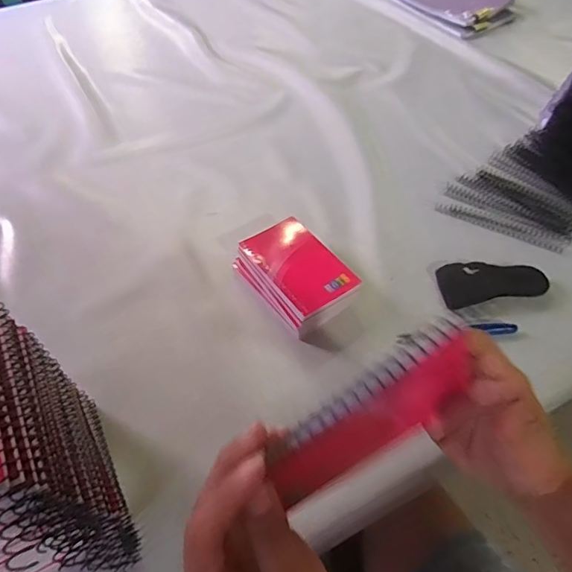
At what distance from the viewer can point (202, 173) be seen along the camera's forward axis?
67.3 centimetres

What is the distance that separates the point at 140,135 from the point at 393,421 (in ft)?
2.01

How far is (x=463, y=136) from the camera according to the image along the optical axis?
713 mm

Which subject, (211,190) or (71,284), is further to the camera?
(211,190)

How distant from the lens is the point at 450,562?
0.51 m

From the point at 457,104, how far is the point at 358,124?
0.17m

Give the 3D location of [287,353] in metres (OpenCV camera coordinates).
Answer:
(0.001, 0.071, 0.507)

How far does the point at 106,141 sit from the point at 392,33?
0.56 m

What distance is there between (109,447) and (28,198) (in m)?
0.40

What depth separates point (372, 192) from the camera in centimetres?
64.5

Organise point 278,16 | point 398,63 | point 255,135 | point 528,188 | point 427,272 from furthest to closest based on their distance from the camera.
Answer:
point 278,16 > point 398,63 > point 255,135 > point 528,188 > point 427,272

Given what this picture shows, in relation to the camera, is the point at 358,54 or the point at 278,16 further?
the point at 278,16

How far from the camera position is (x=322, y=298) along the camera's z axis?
497 mm

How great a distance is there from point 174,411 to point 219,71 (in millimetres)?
633

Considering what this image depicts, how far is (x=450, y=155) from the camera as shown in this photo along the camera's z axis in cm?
68.8

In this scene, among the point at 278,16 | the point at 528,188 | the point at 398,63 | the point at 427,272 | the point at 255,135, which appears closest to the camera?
the point at 427,272

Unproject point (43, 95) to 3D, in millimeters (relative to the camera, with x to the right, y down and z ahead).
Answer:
(-425, -334, 810)

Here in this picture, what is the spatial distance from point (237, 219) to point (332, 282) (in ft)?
0.60

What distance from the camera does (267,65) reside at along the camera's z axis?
0.86 metres

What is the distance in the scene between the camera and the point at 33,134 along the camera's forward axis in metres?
0.74

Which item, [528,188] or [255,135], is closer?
[528,188]

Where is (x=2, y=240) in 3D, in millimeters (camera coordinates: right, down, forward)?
(-366, -59, 602)

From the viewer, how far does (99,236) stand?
0.61 meters
